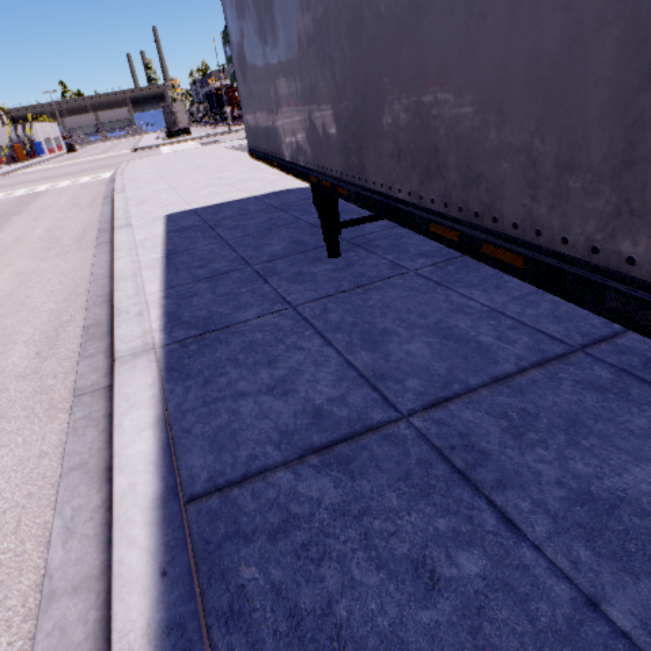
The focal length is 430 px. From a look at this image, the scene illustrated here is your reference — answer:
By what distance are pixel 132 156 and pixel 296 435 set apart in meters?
35.0

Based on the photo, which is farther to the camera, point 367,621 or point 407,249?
point 407,249

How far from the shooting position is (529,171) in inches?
64.7

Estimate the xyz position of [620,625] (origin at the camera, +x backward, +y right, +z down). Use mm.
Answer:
(-1505, 932, 960)

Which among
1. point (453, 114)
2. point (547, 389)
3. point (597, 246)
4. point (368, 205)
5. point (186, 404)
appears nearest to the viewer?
point (597, 246)

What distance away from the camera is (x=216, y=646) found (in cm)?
151

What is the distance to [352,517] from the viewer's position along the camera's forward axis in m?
1.93

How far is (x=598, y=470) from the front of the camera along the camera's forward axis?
2.05 m

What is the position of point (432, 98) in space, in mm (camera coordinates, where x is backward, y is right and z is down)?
(-2065, 487, -1052)

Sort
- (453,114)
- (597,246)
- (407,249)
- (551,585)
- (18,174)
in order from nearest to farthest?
(597,246) → (551,585) → (453,114) → (407,249) → (18,174)

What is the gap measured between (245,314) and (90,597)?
7.95 feet

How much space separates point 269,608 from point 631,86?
200cm

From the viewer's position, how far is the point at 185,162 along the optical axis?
17.9 metres

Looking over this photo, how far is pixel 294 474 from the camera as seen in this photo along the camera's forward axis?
85.5 inches

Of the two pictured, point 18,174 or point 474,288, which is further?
point 18,174

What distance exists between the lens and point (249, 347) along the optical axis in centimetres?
335

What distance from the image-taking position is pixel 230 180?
11440 mm

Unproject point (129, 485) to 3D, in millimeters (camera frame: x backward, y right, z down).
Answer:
(-2163, -1016, 829)

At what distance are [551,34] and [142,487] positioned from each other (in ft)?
8.17

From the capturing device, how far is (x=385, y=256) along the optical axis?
477cm

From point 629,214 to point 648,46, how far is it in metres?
0.42

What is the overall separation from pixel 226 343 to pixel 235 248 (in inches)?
104
